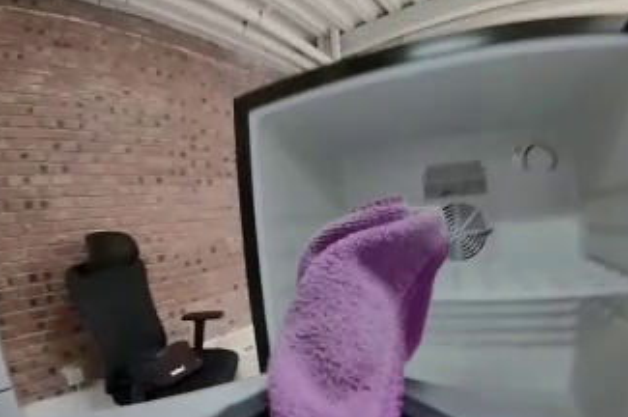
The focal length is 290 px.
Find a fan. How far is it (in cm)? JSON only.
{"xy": [466, 224], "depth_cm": 37.6}
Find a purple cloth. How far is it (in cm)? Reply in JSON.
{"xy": [354, 325], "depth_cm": 8.4}
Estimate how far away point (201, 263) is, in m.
1.787
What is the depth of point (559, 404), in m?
0.310
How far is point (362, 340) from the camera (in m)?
0.082
